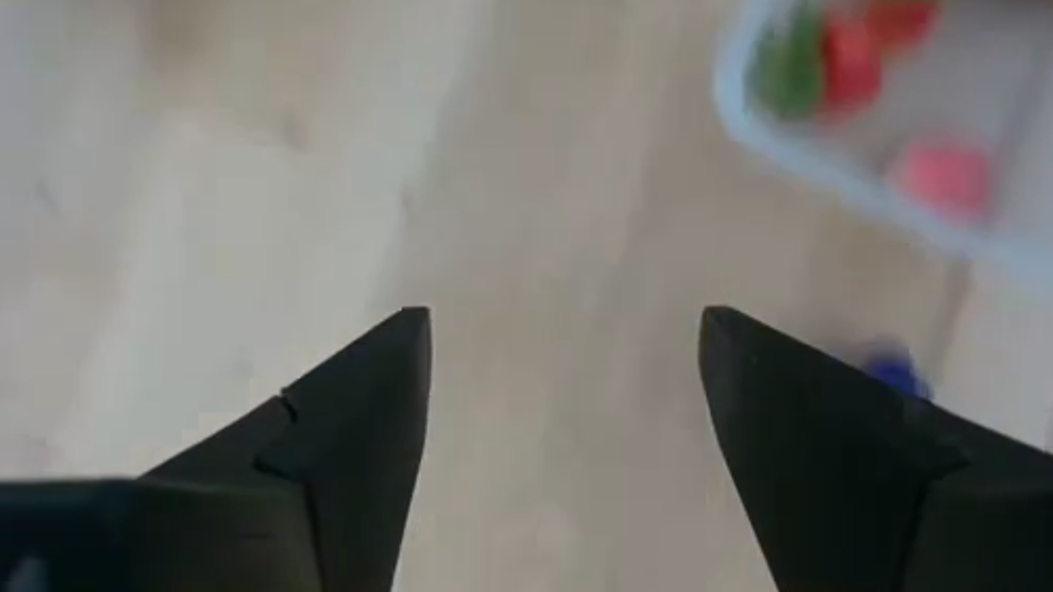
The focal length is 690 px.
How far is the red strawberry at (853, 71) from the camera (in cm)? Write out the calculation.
Physical size ≈ 3.1 cm
Edges: (852, 111), (855, 18)
Size in the image = √((855 - 852)² + (111 - 18)²) = 93 px
Depth = focal length · physical size / size in the image = 690 · 3.1 / 93 = 23.0 cm
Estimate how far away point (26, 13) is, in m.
0.260
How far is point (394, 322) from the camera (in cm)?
9.9
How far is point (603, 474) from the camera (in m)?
0.239
